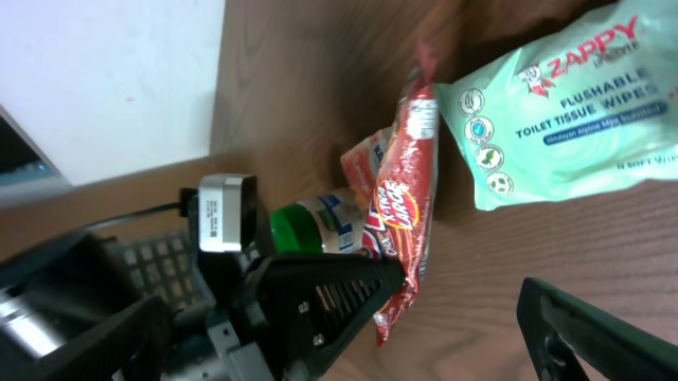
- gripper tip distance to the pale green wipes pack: 5 inches
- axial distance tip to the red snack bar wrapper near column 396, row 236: 4 inches
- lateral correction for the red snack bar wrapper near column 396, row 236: right
